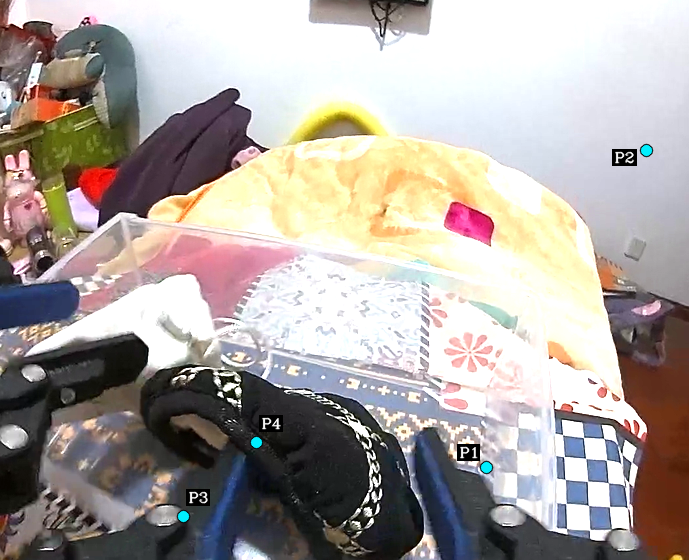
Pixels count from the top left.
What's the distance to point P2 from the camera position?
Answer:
It's 46.7 inches away.
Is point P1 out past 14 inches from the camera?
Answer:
no
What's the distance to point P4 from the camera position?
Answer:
It's roughly 4.2 inches from the lens.
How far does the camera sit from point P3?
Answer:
I'd say 2.7 inches.
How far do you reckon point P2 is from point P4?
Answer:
Around 67.3 inches, point to point.
